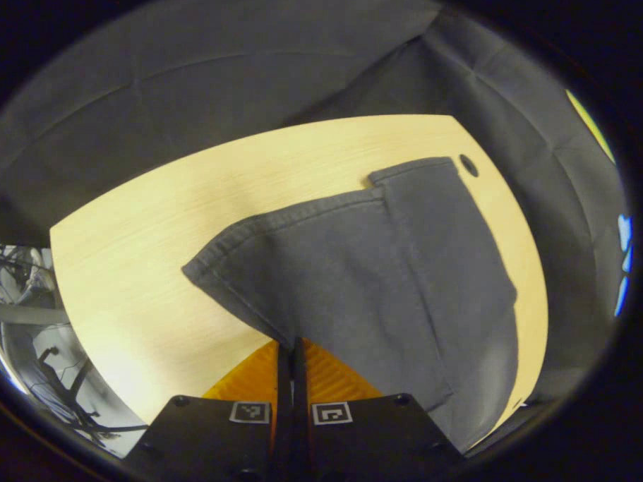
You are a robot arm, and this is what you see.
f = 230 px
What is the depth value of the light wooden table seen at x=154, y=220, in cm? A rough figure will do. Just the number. 17
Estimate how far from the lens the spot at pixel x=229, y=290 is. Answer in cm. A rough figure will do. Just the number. 17
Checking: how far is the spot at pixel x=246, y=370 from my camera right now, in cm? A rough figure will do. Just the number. 9
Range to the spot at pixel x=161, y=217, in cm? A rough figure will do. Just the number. 17
